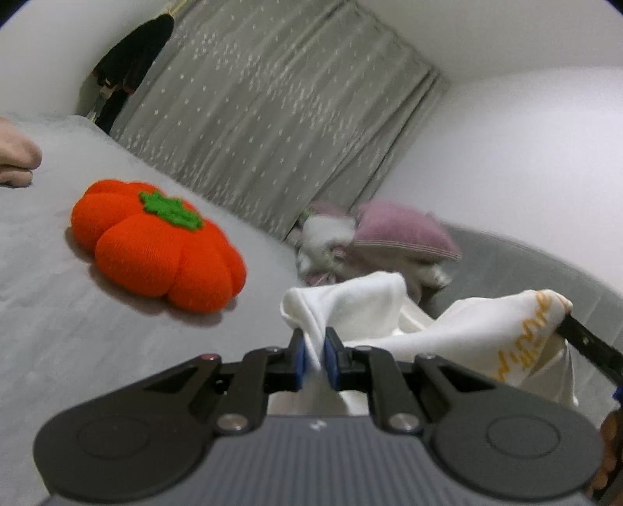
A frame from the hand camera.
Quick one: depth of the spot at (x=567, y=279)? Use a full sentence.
The camera depth at the spot at (x=567, y=279) is 0.8 m.

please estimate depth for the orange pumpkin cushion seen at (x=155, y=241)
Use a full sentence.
By my estimate, the orange pumpkin cushion seen at (x=155, y=241) is 0.4 m from the camera.

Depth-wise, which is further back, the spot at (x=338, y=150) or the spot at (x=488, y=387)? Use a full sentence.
Comparing the spot at (x=488, y=387) and the spot at (x=338, y=150), the more distant object is the spot at (x=338, y=150).

